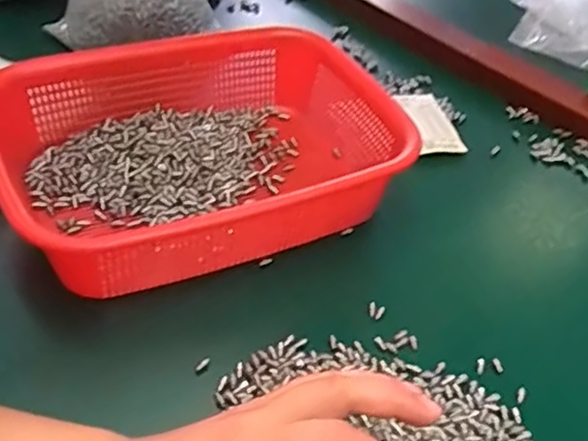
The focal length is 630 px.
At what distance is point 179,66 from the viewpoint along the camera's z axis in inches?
21.54

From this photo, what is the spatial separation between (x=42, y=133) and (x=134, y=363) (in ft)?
0.697

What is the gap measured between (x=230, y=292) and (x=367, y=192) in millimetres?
156

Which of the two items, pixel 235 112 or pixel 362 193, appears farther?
pixel 235 112

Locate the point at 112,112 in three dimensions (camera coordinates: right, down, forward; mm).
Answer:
(-151, -89, 536)

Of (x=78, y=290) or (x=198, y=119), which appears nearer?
(x=78, y=290)

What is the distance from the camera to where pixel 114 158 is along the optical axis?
0.505 meters

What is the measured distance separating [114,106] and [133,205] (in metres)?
0.102

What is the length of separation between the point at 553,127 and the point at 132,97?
1.286ft

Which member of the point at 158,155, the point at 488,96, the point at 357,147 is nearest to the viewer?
the point at 158,155

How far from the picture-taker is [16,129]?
1.581ft

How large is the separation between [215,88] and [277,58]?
0.060 m

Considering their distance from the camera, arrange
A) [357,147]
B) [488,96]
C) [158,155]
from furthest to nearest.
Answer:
[488,96] > [357,147] > [158,155]

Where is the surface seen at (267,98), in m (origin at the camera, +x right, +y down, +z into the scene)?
(-0.024, -0.110, 0.593)

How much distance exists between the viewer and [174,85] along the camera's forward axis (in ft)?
1.812

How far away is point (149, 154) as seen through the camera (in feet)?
1.660

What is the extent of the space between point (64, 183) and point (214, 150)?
12.1 cm

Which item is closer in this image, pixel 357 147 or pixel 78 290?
pixel 78 290

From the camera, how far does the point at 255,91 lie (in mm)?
585

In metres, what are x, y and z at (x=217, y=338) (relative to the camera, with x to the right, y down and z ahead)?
(-0.069, 0.106, 0.560)

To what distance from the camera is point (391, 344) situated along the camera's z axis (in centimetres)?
41.2

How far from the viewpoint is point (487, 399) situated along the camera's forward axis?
38.7 cm

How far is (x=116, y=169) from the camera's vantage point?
19.54 inches
